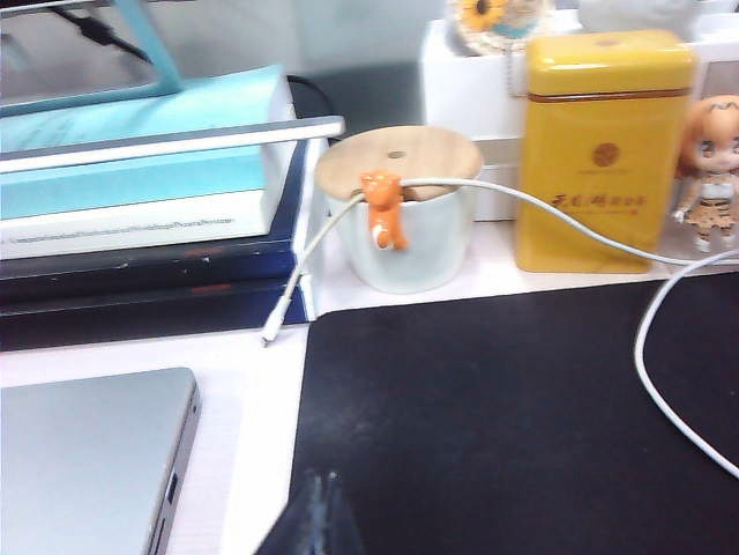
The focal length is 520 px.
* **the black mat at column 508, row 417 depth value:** 259 mm.
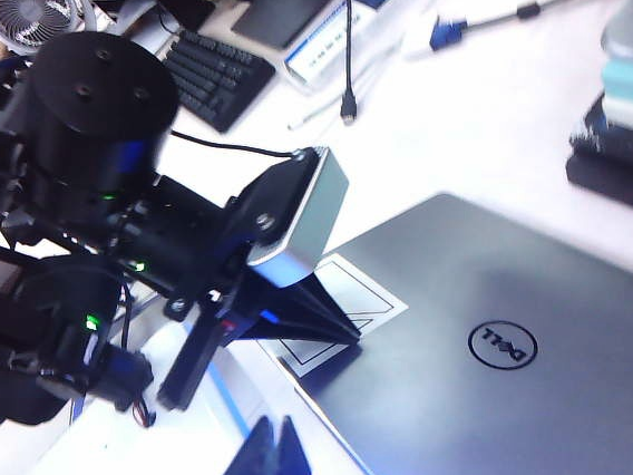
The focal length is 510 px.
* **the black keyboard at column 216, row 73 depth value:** 866 mm.
